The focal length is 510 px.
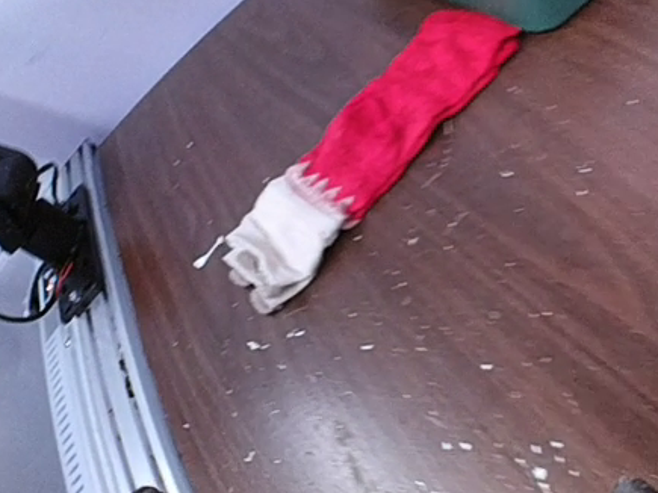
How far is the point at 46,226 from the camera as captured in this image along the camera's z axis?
0.485 meters

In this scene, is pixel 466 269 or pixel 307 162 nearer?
pixel 466 269

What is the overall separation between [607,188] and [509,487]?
167mm

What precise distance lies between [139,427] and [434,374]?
0.239 meters

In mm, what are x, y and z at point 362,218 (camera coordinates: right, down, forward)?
(22, -18, 336)

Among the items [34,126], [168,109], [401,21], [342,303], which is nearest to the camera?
[342,303]

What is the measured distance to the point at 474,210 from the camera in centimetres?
29.2

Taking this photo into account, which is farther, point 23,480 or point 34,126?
point 34,126

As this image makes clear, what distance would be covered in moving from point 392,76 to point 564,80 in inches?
5.17

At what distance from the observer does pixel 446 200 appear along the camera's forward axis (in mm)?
306

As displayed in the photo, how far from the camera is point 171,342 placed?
0.384m

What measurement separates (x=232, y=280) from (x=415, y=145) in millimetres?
165

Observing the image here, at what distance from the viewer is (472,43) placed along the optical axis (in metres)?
0.337

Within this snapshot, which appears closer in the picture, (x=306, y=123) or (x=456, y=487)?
(x=456, y=487)

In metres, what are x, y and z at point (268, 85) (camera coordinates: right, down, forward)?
(-0.060, -0.155, 0.479)

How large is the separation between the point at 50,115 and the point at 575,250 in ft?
2.228

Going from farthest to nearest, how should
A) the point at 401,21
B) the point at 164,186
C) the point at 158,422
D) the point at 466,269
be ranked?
1. the point at 164,186
2. the point at 401,21
3. the point at 158,422
4. the point at 466,269

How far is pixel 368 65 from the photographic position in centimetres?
41.0

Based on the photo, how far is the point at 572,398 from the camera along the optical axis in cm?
21.5

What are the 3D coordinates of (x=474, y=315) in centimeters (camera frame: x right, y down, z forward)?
(7.7, 3.7, 26.3)

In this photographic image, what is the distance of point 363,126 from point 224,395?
0.210m

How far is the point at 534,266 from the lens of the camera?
0.841ft

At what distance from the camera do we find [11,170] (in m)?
0.441
